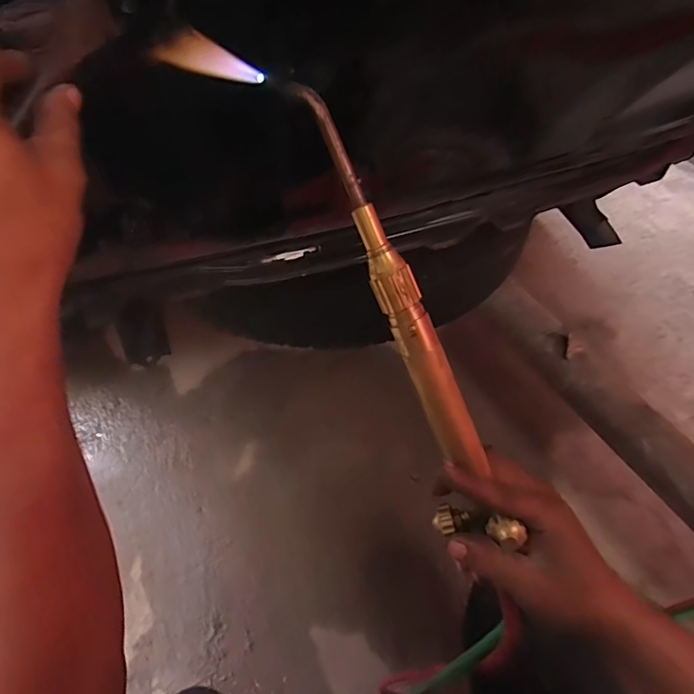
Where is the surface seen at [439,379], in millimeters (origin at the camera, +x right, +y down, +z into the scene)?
(61, 21, 312)

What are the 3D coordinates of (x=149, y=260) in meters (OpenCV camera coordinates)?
(-0.180, -0.079, 0.433)

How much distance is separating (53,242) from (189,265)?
0.21 m

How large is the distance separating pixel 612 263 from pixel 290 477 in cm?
123.5

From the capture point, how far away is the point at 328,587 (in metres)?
0.92

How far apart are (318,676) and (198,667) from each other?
0.21 metres

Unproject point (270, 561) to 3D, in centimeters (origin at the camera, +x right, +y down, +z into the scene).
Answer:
(-15.3, 43.0, 95.3)

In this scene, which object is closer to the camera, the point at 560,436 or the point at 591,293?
the point at 560,436

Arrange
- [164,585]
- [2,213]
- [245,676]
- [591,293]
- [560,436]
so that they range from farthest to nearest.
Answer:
1. [591,293]
2. [560,436]
3. [164,585]
4. [245,676]
5. [2,213]

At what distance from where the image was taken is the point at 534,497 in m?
0.33

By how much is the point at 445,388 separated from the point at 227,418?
93.4cm

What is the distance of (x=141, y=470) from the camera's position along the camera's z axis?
42.32 inches

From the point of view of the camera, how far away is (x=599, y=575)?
1.068 ft

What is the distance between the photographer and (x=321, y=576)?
3.041ft

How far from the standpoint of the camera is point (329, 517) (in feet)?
3.22

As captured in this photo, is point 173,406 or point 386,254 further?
point 173,406

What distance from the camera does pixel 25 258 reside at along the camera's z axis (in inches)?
9.13

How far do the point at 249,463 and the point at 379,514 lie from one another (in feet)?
1.07

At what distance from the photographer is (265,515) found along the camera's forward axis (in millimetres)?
1004

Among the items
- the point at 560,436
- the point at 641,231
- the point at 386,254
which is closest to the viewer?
the point at 386,254

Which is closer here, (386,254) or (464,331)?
(386,254)

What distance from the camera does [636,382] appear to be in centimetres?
130.0

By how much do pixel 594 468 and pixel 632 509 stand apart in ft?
0.36
